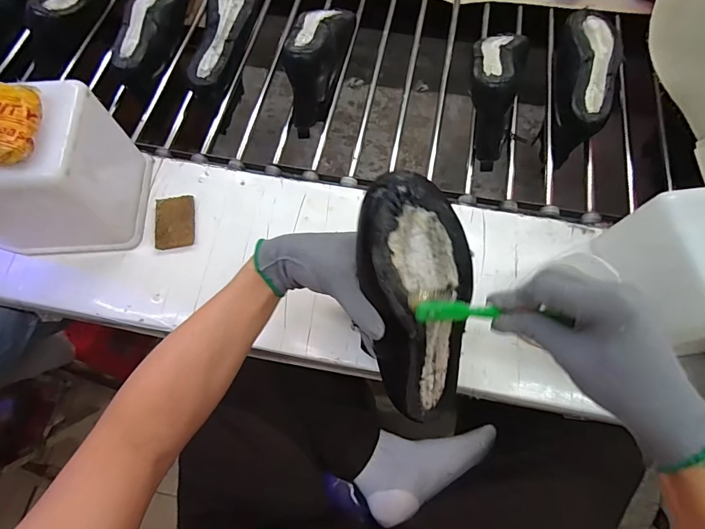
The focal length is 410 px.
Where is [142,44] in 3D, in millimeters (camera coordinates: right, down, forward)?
(-340, -357, 624)

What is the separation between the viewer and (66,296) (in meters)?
0.495

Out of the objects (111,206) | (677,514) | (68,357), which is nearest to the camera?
(677,514)

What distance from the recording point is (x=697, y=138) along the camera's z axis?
0.534 metres

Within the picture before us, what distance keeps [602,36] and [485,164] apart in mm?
273

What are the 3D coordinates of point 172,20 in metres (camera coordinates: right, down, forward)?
(-0.313, -0.424, 0.670)

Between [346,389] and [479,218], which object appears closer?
[479,218]

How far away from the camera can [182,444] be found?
35.3cm

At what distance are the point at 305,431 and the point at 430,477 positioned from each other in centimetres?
18.2

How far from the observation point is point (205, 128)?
0.642 m

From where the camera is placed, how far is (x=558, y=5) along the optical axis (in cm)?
73.7

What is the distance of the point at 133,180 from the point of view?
51.5cm

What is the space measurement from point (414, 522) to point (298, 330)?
0.979 ft

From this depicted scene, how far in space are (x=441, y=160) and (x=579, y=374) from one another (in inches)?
23.02

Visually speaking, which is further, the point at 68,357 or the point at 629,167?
the point at 68,357

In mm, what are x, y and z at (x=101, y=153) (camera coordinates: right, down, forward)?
(-286, -126, 443)

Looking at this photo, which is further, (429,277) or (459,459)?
(459,459)

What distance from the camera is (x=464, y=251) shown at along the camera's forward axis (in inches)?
12.39

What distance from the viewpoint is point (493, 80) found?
546 mm

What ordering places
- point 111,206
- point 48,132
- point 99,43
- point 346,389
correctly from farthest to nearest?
1. point 99,43
2. point 346,389
3. point 111,206
4. point 48,132

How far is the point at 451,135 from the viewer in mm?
819

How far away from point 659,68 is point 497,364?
485 mm

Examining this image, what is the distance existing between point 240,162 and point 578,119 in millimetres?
503
